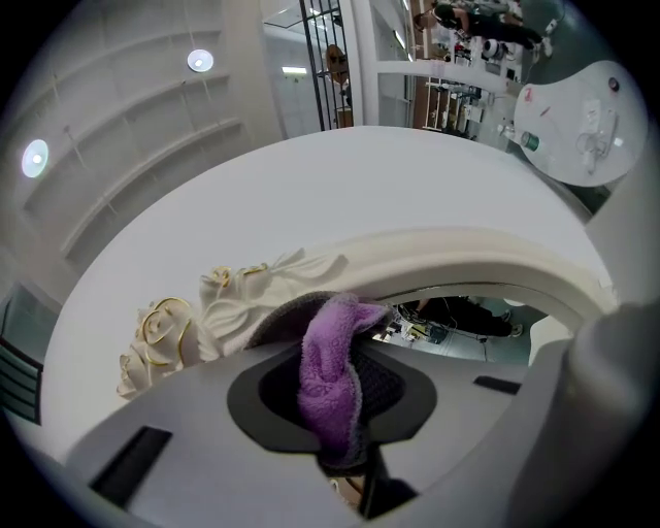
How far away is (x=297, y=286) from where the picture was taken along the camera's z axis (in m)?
0.10

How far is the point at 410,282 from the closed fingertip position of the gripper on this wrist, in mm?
66

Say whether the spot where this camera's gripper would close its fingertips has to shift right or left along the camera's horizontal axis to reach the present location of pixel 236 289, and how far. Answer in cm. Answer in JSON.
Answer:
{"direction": "left", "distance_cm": 6.9}

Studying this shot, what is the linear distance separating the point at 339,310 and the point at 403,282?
5.6 centimetres

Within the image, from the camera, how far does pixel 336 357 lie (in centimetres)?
7.3

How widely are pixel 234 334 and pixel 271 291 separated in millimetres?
37

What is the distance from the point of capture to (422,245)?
4.46 inches

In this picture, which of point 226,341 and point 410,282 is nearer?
point 226,341

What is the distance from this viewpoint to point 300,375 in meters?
0.07

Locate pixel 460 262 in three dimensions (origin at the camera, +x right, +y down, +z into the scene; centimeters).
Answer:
(10.3, 0.1, 10.2)

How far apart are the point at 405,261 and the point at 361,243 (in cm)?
3.6

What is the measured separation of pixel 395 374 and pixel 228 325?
98 mm

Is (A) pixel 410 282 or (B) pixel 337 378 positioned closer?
(B) pixel 337 378

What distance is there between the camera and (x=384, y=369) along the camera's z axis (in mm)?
64

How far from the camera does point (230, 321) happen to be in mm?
86

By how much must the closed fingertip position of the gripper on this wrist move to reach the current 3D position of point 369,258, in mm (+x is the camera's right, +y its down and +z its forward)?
(22, -55, 2)

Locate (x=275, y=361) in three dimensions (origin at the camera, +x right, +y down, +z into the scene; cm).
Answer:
(-2.6, 5.0, 6.8)

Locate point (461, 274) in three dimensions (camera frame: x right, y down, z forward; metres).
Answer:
(0.112, 0.012, 0.109)

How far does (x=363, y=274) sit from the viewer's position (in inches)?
4.12

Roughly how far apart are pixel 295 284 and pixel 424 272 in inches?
3.71

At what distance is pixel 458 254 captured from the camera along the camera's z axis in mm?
103

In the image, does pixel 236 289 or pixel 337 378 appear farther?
pixel 236 289

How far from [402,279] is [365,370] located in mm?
67

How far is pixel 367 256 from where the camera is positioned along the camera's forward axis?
11.3cm
